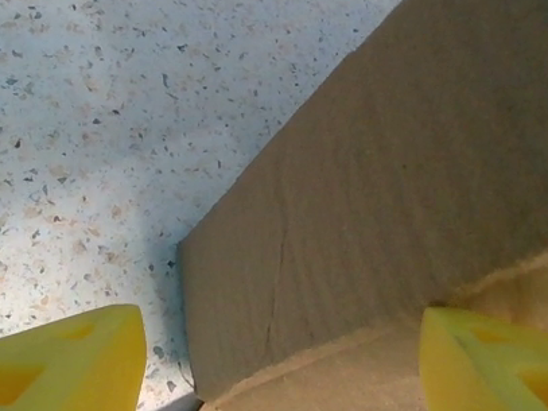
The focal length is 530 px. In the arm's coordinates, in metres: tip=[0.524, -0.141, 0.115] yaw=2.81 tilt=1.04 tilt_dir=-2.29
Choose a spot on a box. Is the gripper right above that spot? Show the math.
Box: at (409, 196)
Spot straight below the gripper: (118, 359)
Offset right in the image ≈ 0.016 m
Offset up in the image ≈ 0.024 m
Image right, in the arm's axes = (cos(yaw), sin(yaw)) = (cos(2.81), sin(2.81)) = (-0.946, 0.326)
Image up, in the arm's axes = (-sin(yaw), cos(yaw)) = (-0.326, -0.946)
Move = offset right × image right + offset up × image up = 0.016 × (-0.946, 0.326) + 0.024 × (-0.326, -0.946) = (-0.023, -0.017) m
Target = tip + move = (0.524, -0.141) + (-0.023, -0.017) = (0.501, -0.158) m
Length of the move = √((-0.023)² + (-0.017)²) = 0.029 m
Lined up (within 0.02 m)? 0.029 ≥ 0.02, so no
